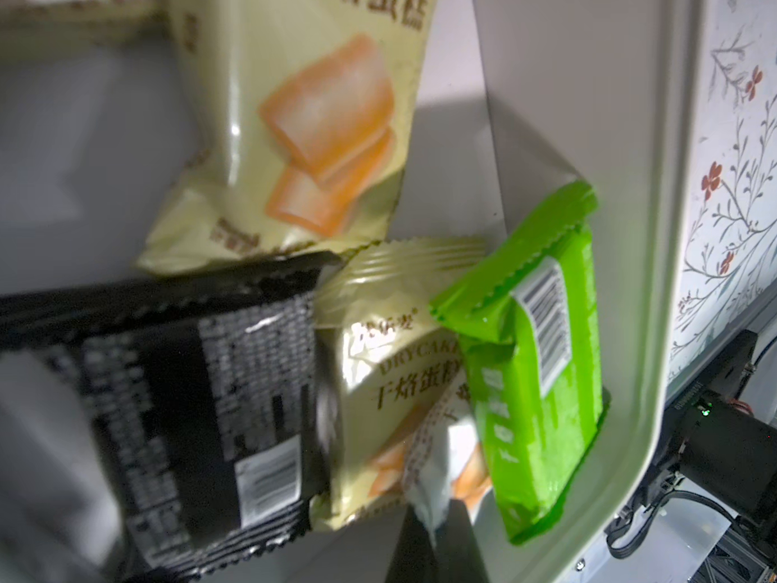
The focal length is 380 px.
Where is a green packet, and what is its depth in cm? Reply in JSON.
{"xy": [518, 309], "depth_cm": 8.6}
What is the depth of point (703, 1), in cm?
6.0
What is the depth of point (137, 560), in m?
0.083
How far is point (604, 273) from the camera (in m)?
0.102
